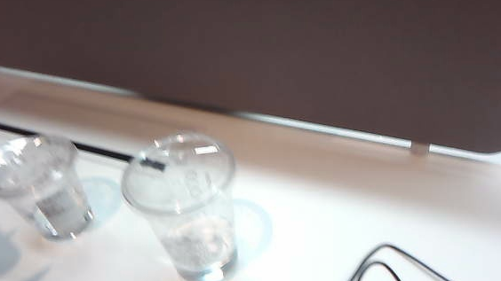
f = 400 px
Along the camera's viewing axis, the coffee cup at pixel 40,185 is 410 mm out.
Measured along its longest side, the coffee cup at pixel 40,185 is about 116 mm.
